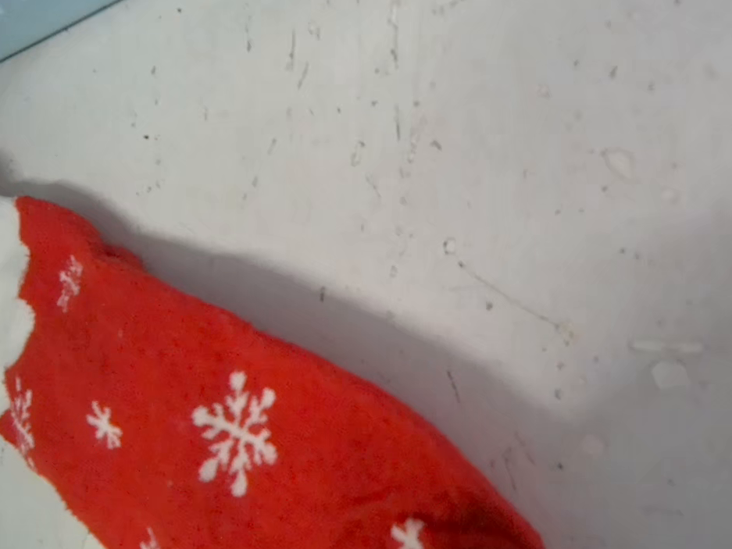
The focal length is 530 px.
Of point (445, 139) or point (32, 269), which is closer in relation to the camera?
point (445, 139)

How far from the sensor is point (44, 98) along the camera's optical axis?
0.204 m

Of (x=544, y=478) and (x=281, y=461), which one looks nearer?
(x=544, y=478)

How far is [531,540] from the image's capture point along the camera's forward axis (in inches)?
3.50

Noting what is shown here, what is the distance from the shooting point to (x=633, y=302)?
3.45 inches

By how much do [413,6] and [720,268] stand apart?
0.082 meters

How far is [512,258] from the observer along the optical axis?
10.1cm

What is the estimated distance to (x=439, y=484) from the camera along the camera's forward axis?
98 mm

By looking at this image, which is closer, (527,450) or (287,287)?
(527,450)

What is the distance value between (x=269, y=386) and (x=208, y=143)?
0.068m

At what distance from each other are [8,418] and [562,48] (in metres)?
0.202

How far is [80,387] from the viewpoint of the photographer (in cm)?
16.4

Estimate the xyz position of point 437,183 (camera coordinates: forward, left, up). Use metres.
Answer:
(0.112, -0.016, 0.018)

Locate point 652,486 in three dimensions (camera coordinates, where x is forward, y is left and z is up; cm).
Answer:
(8.4, -5.0, -3.5)

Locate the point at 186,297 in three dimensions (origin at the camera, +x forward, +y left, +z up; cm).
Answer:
(14.3, 4.4, -0.6)

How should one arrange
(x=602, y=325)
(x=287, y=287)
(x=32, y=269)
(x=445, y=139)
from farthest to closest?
(x=32, y=269), (x=287, y=287), (x=445, y=139), (x=602, y=325)

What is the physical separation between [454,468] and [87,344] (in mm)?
116

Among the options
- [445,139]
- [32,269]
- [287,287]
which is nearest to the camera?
[445,139]

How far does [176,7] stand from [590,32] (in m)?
0.122

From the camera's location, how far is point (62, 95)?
0.197m

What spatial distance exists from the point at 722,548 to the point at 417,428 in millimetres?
56

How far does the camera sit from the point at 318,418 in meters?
0.115

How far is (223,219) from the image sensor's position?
0.149 m
